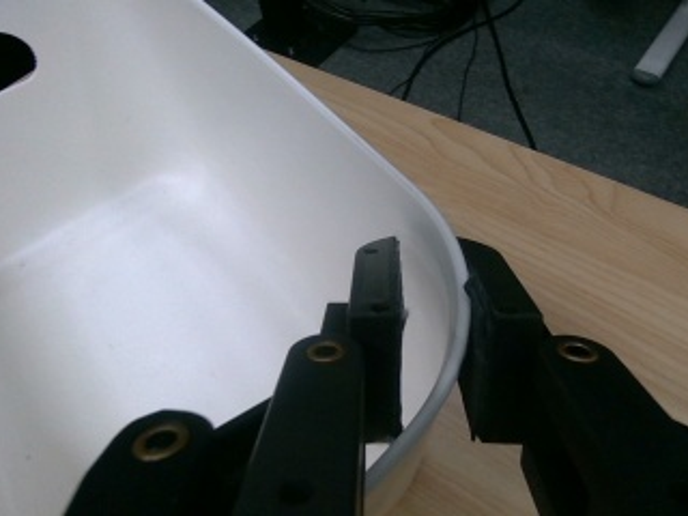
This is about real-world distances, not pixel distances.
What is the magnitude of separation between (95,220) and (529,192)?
256 mm

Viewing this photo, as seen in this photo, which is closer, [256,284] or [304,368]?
[304,368]

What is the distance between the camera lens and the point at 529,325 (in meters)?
0.07

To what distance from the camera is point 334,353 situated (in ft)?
0.24

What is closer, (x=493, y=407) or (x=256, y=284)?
(x=493, y=407)

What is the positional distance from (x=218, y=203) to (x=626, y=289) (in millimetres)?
228

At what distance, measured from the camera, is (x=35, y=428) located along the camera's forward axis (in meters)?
0.22

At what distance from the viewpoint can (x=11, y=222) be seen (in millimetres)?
266

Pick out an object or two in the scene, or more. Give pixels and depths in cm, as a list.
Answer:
- bin (138, 248): 26.9 cm

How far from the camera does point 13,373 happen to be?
238mm

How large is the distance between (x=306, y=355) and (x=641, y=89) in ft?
4.72

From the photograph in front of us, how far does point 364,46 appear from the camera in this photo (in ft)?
4.64

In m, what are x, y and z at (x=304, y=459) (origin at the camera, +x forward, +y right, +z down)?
(0.053, -0.004, 0.022)

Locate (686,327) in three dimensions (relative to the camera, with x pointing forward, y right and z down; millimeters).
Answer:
(219, 170, 35)

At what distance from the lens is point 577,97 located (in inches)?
46.79

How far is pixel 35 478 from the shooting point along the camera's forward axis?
20.9cm

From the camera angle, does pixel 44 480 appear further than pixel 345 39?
No

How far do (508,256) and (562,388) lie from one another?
0.20 m
